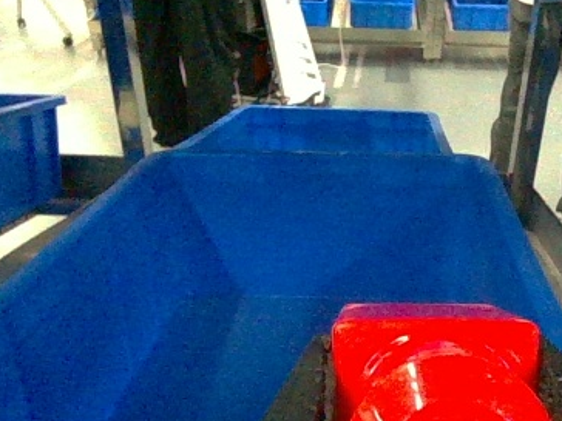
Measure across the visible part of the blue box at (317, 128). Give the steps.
True size ≈ 35.2 cm
Endpoints: (207, 128), (442, 130)
Size in the image = √((442 − 207)² + (130 − 128)²) = 235 px
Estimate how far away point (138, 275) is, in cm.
53.9
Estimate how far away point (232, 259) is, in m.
0.659
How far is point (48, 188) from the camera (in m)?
1.083
